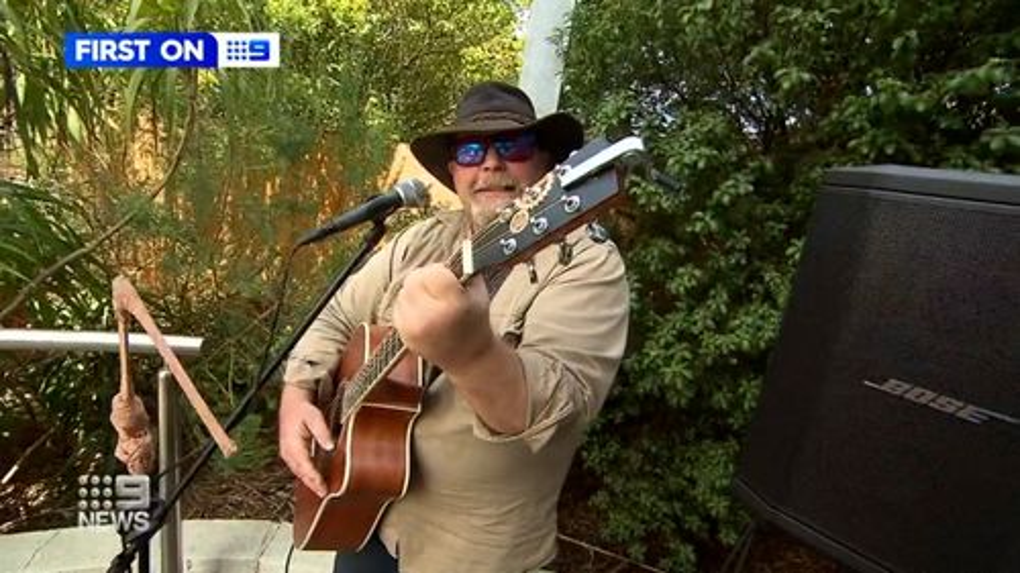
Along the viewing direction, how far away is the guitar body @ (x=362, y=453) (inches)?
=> Roughly 66.2 inches.
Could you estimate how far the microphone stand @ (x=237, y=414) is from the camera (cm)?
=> I'd say 172.7 centimetres.
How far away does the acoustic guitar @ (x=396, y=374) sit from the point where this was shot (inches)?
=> I'd say 65.3 inches.
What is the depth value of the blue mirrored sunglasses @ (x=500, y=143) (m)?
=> 1.802 metres, roughly.
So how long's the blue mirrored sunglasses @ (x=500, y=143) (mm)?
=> Approximately 134 millimetres.
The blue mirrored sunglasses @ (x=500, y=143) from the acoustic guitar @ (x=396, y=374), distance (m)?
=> Approximately 0.411 metres.
